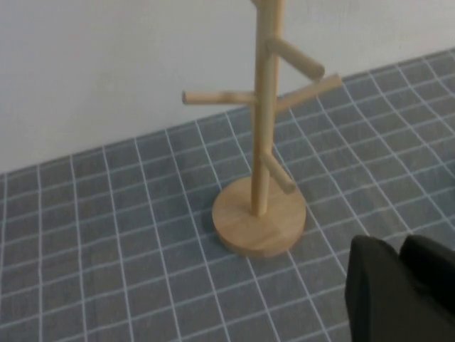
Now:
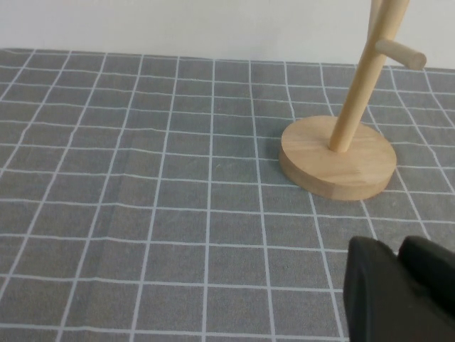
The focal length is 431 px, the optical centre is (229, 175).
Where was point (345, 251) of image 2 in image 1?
[285, 304]
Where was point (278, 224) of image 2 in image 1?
[229, 298]
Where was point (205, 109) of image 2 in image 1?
[142, 198]
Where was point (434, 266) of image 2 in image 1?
on the gripper
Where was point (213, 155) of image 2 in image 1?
[162, 247]
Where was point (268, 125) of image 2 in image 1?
[199, 197]
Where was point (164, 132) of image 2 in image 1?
[115, 237]
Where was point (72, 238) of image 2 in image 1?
out of view
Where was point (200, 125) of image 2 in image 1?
[143, 219]
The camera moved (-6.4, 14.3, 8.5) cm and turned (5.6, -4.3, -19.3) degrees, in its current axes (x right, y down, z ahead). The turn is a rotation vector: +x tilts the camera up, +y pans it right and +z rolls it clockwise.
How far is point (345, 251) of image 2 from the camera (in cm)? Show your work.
Same point in image 1: (285, 304)
Lens distortion: small
Corrected for the turn = (285, 304) rotated by (-5.6, 4.3, 19.3) degrees = (265, 370)
Disparity in y = 370 - 251 = 119 px
Pixels from centre = 370 - 175 = 195 px
Depth = (focal length * move down - pixels from centre * move ahead) / disparity = (431 * 14.3 - 195 * 8.5) / 119 = (6163.3 - 1657.5) / 119 = 4505.8 / 119 = 37.9 cm
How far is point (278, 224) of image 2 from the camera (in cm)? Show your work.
Same point in image 1: (229, 298)
Lens distortion: small
Corrected for the turn = (229, 298) rotated by (-5.6, 4.3, 19.3) degrees = (212, 342)
Disparity in y = 342 - 224 = 118 px
Pixels from centre = 342 - 175 = 167 px
Depth = (focal length * move down - pixels from centre * move ahead) / disparity = (431 * 14.3 - 167 * 8.5) / 118 = (6163.3 - 1419.5) / 118 = 4743.8 / 118 = 40.2 cm
